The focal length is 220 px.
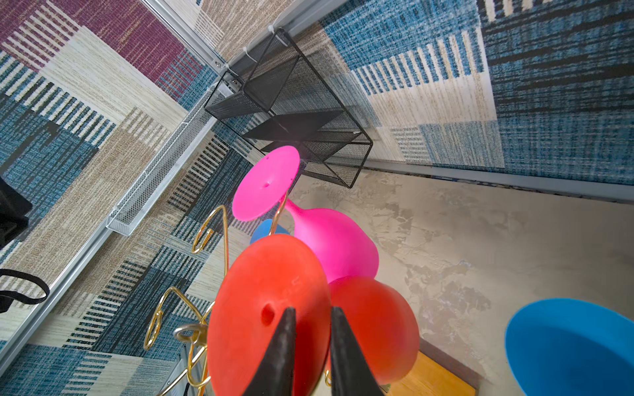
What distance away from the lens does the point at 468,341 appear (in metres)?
0.319

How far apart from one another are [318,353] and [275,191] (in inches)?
4.56

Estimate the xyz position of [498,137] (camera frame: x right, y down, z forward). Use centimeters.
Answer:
(30.6, -9.0, 36.9)

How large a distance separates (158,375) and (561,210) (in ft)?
3.676

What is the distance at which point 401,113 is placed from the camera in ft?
1.476

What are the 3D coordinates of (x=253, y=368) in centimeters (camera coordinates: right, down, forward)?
(-2.4, 6.5, 9.0)

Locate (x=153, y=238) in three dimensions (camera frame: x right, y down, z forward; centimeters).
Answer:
(-48.1, 12.0, 67.3)

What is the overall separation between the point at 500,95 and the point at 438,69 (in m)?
0.090

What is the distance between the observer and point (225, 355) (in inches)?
3.85

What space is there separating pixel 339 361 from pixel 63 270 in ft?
2.689

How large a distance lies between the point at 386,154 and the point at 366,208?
0.481ft

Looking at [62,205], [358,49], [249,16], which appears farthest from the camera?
[62,205]

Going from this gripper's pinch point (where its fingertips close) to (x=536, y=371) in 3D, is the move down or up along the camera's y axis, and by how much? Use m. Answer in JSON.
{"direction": "down", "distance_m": 0.091}

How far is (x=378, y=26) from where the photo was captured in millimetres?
328

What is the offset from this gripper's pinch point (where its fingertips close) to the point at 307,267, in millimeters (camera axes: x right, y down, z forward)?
(-1, -21, 2)

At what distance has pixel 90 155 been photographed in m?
0.561

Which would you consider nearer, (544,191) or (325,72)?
(544,191)

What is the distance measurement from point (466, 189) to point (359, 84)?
28.2 centimetres

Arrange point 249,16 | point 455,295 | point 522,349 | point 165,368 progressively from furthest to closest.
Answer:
1. point 165,368
2. point 249,16
3. point 455,295
4. point 522,349

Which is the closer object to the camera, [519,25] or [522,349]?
[522,349]

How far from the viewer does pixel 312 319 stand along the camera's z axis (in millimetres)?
88

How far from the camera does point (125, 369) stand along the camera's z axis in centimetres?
69.0

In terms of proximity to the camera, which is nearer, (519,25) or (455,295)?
(519,25)

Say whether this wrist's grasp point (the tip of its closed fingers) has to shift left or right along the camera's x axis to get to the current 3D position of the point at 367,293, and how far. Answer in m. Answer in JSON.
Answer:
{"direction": "right", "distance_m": 0.044}

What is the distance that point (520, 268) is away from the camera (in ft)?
1.053

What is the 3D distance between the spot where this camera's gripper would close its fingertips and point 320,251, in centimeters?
13.0

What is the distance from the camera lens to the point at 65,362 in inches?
23.78
